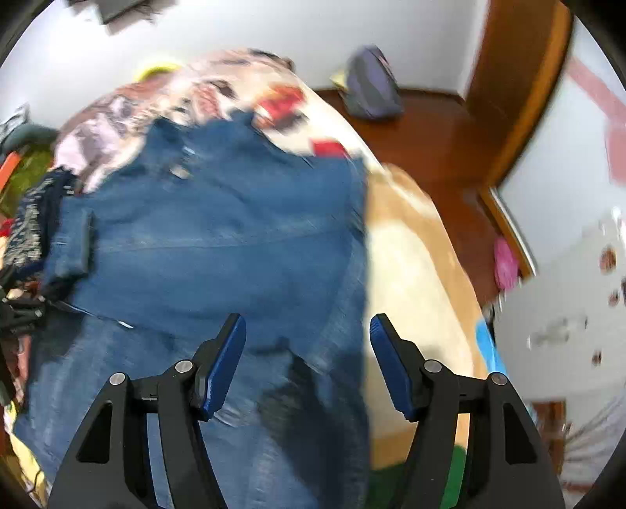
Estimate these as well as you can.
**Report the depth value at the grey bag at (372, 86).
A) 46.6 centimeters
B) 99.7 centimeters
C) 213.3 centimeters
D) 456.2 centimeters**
B) 99.7 centimeters

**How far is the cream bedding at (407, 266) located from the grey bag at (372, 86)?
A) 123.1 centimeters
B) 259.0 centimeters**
A) 123.1 centimeters

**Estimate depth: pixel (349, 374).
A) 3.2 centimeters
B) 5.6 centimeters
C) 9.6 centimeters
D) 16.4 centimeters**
D) 16.4 centimeters

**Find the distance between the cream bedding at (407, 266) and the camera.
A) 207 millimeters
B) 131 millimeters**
A) 207 millimeters

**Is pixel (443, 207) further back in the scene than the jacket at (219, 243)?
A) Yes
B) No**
A) Yes

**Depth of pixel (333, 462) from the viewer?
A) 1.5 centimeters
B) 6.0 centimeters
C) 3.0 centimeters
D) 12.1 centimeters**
D) 12.1 centimeters

